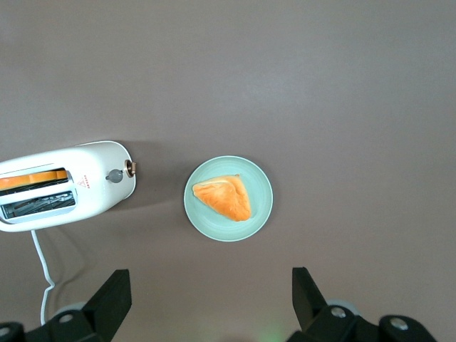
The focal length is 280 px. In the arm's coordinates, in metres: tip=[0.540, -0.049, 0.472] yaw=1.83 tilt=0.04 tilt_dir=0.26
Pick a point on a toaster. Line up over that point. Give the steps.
Toaster: pixel (65, 185)
Spot straight below the gripper: (227, 160)
Error right in the picture ≈ -0.279 m
Error up in the picture ≈ -0.019 m
Picture right, in the arm's axes = (cos(yaw), sin(yaw)) = (cos(1.83), sin(1.83)) = (-0.256, 0.967)
Picture up, in the arm's axes = (-sin(yaw), cos(yaw)) = (-0.967, -0.256)
Move = error right · picture right + error up · picture up = -0.279 · (-0.256, 0.967) + (-0.019) · (-0.967, -0.256) = (0.090, -0.265) m
New position = tip + move = (0.540, -0.049) + (0.090, -0.265) = (0.630, -0.314) m
Distance to move = √(0.090² + (-0.265)²) = 0.280 m
Lined up before the move (within 0.02 m)? 0.280 ≥ 0.02, so no
